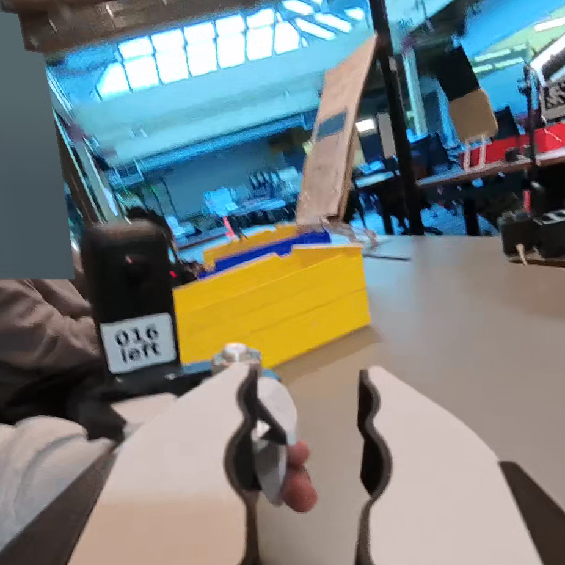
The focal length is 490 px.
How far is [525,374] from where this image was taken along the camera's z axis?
1.305 ft

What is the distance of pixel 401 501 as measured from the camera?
0.256 ft

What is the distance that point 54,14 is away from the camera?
19.242 ft

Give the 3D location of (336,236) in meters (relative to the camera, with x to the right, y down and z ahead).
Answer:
(0.178, -0.122, 1.623)

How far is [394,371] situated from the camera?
1.606 feet

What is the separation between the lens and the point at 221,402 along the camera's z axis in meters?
0.11

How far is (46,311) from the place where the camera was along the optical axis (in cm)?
105.6

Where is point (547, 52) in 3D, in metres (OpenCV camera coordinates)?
(1.072, -0.871, 2.178)

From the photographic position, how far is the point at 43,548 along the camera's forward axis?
7.0 centimetres

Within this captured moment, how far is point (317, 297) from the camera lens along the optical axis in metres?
0.62

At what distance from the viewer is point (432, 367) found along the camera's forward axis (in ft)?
1.55
